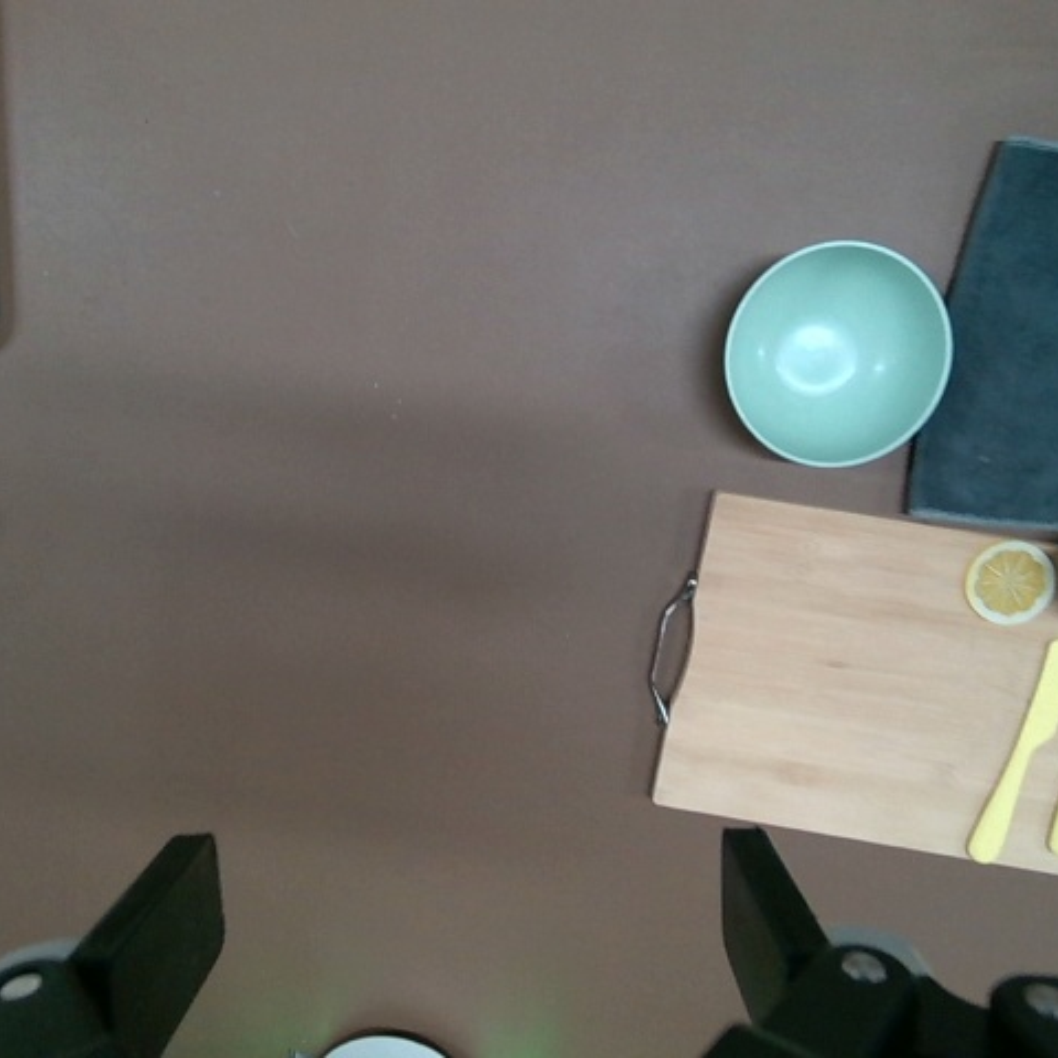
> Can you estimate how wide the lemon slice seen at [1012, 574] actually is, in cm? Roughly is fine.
Close to 6 centimetres.
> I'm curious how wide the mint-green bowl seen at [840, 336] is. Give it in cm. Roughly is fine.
I'd put it at 13 centimetres.
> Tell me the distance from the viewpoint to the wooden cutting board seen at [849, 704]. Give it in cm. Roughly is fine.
The camera is 60 centimetres from the wooden cutting board seen at [849, 704].
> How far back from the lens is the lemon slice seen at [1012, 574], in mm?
Around 567 millimetres.
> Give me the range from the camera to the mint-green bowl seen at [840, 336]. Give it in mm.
Approximately 544 millimetres.
